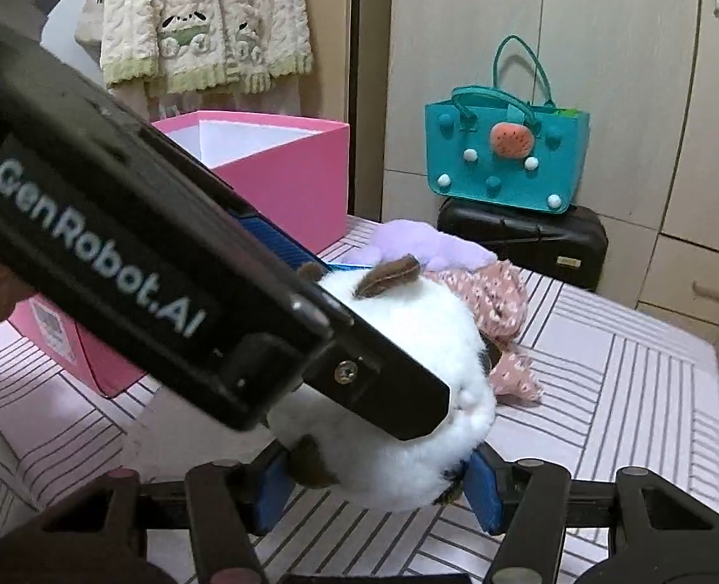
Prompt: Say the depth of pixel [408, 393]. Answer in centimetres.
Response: Approximately 10.5 centimetres.

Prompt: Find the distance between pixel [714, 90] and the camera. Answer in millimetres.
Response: Somewhere near 745 millimetres.

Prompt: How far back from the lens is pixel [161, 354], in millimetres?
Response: It's about 62 millimetres away.

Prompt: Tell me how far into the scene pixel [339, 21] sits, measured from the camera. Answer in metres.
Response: 1.162 metres.

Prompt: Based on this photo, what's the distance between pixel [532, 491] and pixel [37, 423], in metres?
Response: My estimate is 0.272 metres.

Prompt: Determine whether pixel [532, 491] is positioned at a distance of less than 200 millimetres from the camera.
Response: yes

